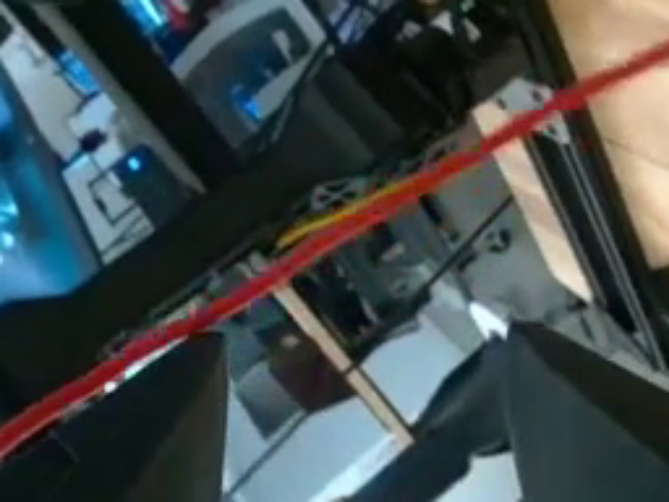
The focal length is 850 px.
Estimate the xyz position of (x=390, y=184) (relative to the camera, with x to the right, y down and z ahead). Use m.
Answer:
(0.033, -0.040, 0.508)

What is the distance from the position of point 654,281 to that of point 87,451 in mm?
641

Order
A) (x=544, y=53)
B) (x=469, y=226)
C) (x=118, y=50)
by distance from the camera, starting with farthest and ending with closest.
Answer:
(x=469, y=226)
(x=118, y=50)
(x=544, y=53)

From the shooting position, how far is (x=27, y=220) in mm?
1011

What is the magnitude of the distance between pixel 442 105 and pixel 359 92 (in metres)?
0.056

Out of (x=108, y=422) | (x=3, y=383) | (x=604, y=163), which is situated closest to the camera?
(x=108, y=422)

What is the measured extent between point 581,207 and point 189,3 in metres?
1.985

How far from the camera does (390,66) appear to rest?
517mm

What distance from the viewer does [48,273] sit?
936mm

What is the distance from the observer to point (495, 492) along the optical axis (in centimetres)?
475.4

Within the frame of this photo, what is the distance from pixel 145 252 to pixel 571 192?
1.157 feet

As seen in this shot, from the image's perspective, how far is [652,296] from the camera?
2.249 ft

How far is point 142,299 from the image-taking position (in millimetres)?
467

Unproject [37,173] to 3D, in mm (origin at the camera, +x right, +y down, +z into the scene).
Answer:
(-379, -99, 1061)

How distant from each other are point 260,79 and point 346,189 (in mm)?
1992

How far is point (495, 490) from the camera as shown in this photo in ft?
15.592

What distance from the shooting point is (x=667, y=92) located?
472 mm

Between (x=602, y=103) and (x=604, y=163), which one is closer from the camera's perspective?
(x=602, y=103)

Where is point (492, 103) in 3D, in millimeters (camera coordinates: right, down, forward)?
(118, -112, 639)

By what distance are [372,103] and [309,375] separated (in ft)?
10.392

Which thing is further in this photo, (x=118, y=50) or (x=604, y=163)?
(x=118, y=50)

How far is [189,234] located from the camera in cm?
47.8

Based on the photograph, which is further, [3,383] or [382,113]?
[382,113]
